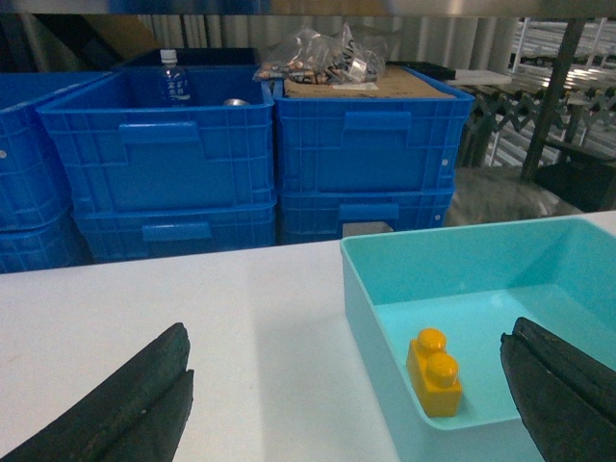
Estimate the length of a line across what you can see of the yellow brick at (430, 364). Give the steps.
Physical size ≈ 7.7 cm
Opposite edges: (420, 331), (448, 416)
Apparent size = √((448 − 420)² + (416 − 331)²) = 89 px
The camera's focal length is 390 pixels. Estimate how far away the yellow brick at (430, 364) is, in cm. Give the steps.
Distance from the camera = focal length × physical size ÷ apparent size = 390 × 7.7 ÷ 89 = 33.7 cm
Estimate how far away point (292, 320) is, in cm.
46.8
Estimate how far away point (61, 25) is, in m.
1.158
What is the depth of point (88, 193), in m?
0.576
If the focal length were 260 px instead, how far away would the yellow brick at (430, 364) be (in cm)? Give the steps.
Distance from the camera = focal length × physical size ÷ apparent size = 260 × 7.7 ÷ 89 = 22.5 cm
